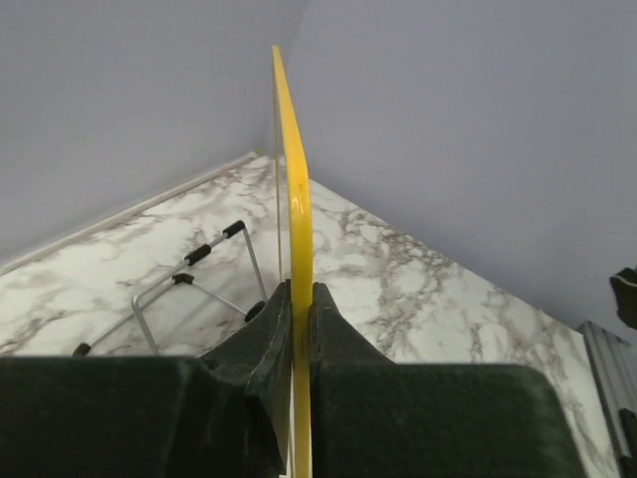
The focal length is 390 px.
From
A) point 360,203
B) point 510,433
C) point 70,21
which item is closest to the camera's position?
point 510,433

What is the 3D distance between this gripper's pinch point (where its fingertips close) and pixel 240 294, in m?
0.35

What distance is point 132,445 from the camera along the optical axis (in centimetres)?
3.1

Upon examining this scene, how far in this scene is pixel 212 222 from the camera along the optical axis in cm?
57.8

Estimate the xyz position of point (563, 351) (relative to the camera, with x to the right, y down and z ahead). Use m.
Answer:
(0.412, 0.182, 0.655)

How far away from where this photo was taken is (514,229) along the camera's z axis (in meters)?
0.72

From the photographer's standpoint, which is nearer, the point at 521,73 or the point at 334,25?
the point at 521,73

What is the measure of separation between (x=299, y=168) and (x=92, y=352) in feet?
1.12

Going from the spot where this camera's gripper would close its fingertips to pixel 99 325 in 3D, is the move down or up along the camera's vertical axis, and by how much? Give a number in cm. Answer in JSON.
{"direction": "down", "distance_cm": 6.2}

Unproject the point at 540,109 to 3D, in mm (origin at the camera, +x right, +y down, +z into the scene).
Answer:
(356, -218, 626)

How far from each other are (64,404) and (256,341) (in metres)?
0.06

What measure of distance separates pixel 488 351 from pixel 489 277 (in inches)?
9.41

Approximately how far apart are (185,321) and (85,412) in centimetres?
42.0

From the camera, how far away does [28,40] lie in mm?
317

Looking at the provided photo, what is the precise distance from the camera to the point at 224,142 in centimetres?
70.0

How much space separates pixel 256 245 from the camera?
0.57 m

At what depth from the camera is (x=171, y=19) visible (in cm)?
44.2

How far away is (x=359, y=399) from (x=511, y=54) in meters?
0.72

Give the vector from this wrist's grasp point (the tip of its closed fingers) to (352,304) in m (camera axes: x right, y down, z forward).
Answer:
(0.051, 0.066, 0.401)

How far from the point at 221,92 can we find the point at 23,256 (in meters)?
0.36

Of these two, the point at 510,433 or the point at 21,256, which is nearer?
the point at 510,433

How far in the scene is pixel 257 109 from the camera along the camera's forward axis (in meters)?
0.74

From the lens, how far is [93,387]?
3.4 centimetres

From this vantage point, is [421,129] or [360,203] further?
[360,203]

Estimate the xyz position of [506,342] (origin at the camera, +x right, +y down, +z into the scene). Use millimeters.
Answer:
(293, 156, 614)

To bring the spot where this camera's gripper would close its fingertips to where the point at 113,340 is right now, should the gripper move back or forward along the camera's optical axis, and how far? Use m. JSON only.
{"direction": "forward", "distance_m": 0.229}

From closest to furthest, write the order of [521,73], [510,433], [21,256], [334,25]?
[510,433] → [21,256] → [521,73] → [334,25]
